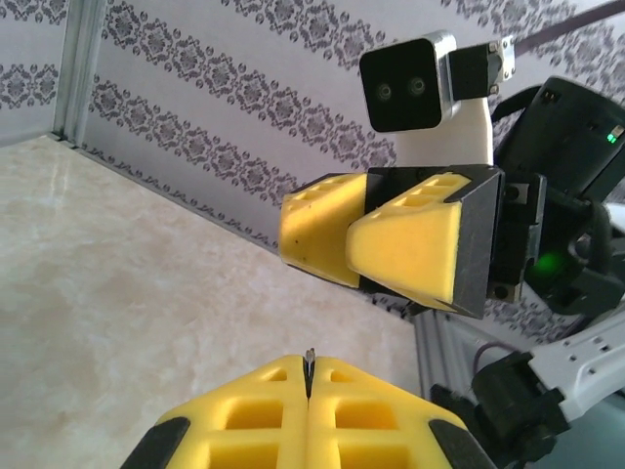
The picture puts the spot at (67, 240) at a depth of 47.4 centimeters.
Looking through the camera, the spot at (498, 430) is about 39.0 centimeters away.
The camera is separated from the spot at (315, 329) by 54.3 centimeters.
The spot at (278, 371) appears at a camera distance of 8.3 centimeters.
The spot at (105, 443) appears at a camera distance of 31.2 centimeters.
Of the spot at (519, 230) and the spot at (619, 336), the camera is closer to the spot at (519, 230).
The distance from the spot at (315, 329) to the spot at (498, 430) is 24.8 centimeters.
